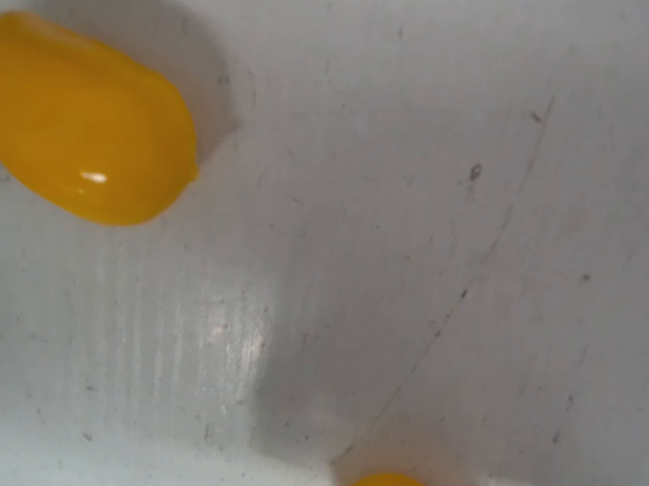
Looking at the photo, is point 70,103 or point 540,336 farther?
point 540,336

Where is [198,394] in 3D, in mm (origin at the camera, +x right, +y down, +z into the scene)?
(-27, 30, 101)

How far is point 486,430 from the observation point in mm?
98

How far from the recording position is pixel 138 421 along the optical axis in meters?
0.10

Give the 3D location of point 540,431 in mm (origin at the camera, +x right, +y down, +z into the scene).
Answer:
(44, 36, 99)

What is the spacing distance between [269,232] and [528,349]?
0.181 ft

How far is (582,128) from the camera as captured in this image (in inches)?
3.40

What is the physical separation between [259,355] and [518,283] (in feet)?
0.17

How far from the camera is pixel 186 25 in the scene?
0.270 ft

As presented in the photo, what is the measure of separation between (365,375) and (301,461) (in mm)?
25

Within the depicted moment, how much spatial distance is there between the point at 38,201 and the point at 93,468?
0.06m

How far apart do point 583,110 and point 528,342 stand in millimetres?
41

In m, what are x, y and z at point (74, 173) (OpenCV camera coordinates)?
(-0.039, -0.010, 0.072)

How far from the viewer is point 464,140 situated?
8.7 centimetres

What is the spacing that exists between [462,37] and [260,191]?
0.04m

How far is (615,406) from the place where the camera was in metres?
0.10

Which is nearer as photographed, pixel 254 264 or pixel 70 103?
pixel 70 103

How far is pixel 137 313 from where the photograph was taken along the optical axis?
0.317 ft

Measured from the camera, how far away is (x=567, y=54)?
3.28 inches

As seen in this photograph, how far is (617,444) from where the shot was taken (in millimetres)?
99
